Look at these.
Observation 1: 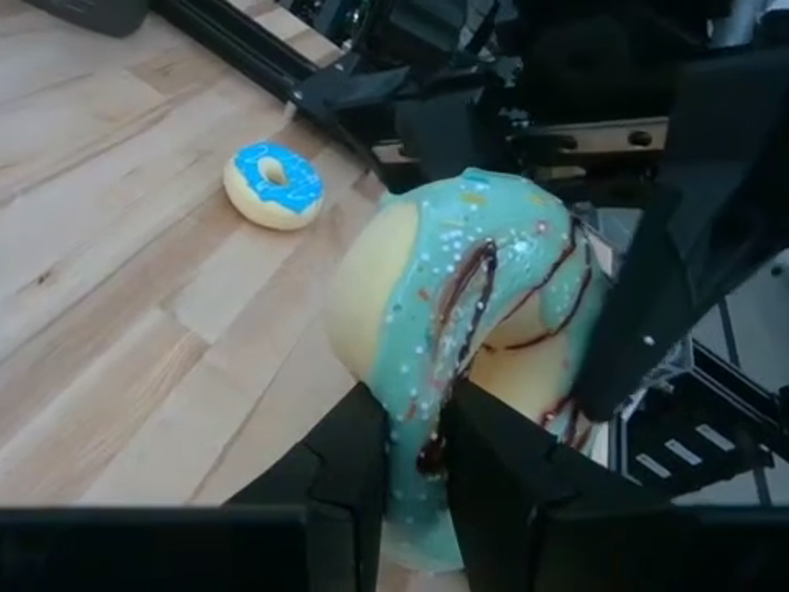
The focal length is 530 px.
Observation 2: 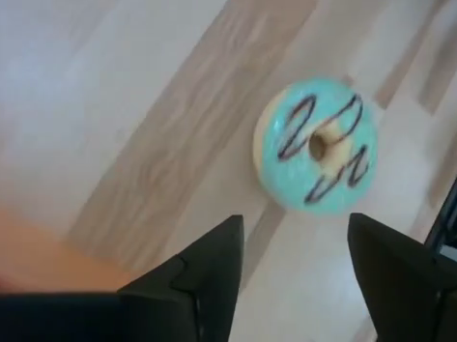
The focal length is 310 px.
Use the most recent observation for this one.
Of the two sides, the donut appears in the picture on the right.
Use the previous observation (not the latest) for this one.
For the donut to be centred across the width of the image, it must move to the right.
